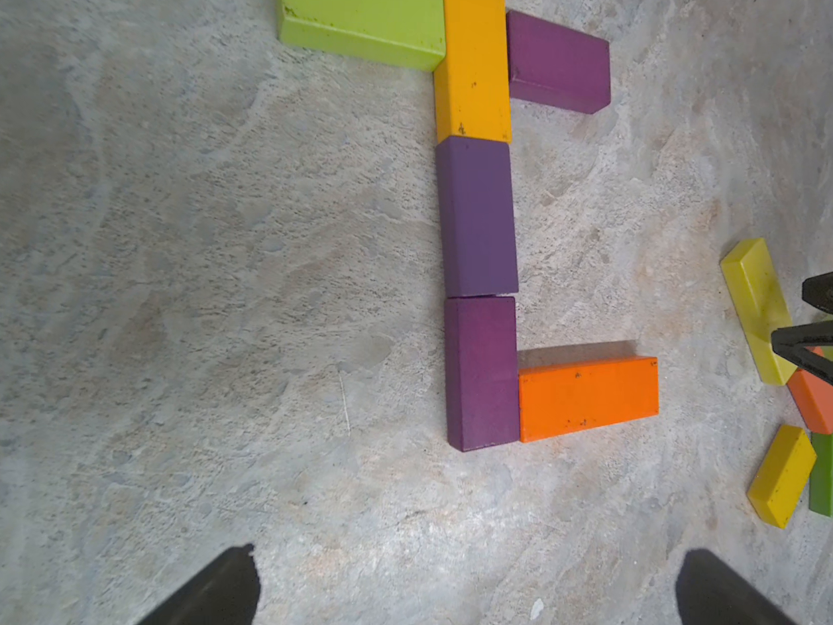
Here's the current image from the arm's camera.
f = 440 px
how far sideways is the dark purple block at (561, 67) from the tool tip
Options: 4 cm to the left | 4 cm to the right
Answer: 4 cm to the right
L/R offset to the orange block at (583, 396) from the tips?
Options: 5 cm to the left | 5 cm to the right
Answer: 5 cm to the right
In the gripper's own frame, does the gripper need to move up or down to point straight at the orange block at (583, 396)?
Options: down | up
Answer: down
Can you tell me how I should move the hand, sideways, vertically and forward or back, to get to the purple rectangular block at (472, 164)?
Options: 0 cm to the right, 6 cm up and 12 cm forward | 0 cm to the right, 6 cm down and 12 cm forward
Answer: 0 cm to the right, 6 cm up and 12 cm forward
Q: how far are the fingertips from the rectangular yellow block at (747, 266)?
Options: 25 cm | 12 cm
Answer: 25 cm
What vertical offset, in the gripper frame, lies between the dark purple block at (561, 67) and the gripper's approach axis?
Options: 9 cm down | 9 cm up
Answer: 9 cm up
